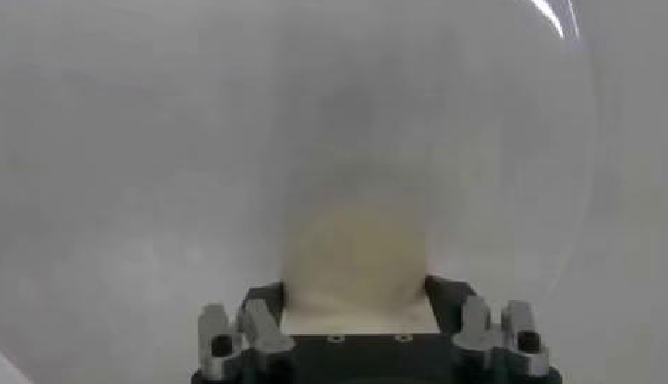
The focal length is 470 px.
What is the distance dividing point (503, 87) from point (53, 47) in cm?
21.6

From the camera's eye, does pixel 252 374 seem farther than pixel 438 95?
No

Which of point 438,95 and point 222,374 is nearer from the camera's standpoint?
point 222,374

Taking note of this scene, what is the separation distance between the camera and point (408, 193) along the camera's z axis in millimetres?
251

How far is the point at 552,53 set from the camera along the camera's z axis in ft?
0.792

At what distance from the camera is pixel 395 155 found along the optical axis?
247 millimetres

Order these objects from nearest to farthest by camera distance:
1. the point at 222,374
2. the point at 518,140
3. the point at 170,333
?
the point at 222,374 → the point at 170,333 → the point at 518,140

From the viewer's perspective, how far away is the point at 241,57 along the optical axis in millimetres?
221

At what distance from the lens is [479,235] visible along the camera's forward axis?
259 mm

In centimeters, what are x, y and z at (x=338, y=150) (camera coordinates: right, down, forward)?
(0.3, -2.1, 23.9)

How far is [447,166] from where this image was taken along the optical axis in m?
0.253

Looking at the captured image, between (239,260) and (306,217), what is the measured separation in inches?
1.55

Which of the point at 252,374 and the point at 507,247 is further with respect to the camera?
the point at 507,247

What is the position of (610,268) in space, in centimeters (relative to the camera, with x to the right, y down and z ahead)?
(17.9, 4.9, 29.8)

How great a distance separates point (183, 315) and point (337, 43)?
154 mm

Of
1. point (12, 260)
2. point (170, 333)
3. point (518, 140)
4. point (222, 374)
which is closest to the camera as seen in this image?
point (222, 374)

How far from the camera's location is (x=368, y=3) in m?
0.231

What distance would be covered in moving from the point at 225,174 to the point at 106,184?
2.09 inches

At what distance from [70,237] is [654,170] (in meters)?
0.339

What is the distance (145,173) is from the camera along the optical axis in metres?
0.217

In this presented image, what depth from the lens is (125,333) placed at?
0.729ft

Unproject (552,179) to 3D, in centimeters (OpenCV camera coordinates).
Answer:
(12.2, -0.7, 25.7)

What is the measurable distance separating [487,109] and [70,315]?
9.06 inches
